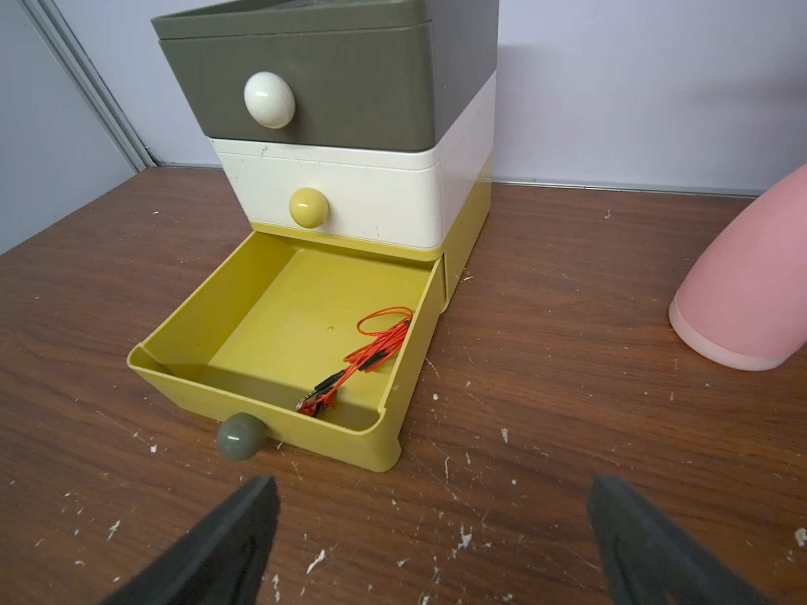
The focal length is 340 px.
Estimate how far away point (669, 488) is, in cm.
21.3
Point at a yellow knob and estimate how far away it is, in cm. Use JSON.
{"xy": [308, 202], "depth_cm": 25.9}
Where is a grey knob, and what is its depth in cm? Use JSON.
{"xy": [240, 435], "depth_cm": 22.2}
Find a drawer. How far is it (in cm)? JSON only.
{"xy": [261, 333], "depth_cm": 32.8}
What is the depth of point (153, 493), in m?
0.242
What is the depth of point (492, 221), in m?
0.431
